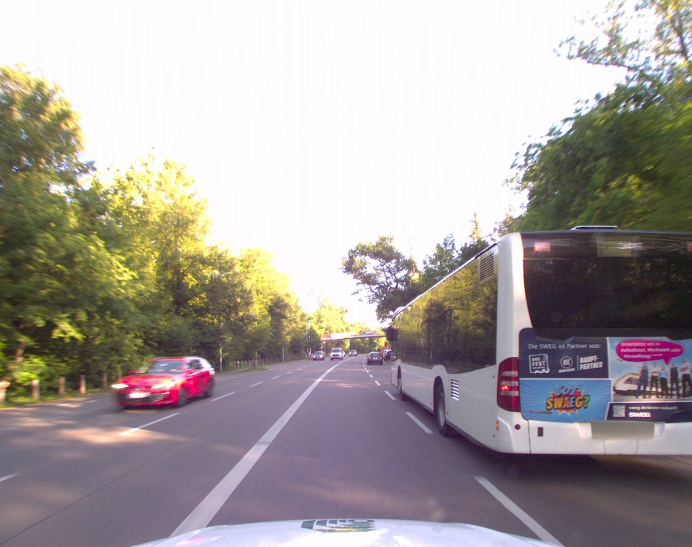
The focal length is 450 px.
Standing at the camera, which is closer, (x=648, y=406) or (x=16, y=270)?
(x=648, y=406)

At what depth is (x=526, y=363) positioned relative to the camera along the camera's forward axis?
4342mm

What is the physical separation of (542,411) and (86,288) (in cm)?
1804

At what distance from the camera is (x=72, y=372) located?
63.0 ft

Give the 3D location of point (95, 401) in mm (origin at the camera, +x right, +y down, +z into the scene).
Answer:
(-9171, 4589, 15553)

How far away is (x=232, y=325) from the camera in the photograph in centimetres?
3679

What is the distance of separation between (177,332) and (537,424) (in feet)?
90.9

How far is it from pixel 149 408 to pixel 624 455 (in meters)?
12.0

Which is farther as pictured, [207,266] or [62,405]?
[207,266]

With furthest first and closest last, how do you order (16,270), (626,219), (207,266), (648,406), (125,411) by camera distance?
(207,266)
(16,270)
(125,411)
(626,219)
(648,406)

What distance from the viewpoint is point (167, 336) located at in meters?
28.7

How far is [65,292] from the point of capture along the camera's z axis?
16.7 meters

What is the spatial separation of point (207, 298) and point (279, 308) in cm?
3013

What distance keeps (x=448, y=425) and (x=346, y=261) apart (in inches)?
1999

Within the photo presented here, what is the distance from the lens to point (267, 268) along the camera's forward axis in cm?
6450

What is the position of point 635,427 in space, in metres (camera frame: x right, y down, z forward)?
(2.76, 1.45, 4.18)

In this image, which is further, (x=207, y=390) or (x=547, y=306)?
(x=207, y=390)

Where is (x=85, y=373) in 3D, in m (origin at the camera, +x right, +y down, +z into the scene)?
(-12.74, 4.81, 20.97)

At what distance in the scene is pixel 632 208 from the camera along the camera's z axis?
4996 millimetres

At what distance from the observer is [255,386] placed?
19443 mm

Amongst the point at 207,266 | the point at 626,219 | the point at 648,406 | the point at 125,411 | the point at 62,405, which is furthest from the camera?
the point at 207,266

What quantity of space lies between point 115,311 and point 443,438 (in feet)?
55.0

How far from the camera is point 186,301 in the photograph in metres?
35.5
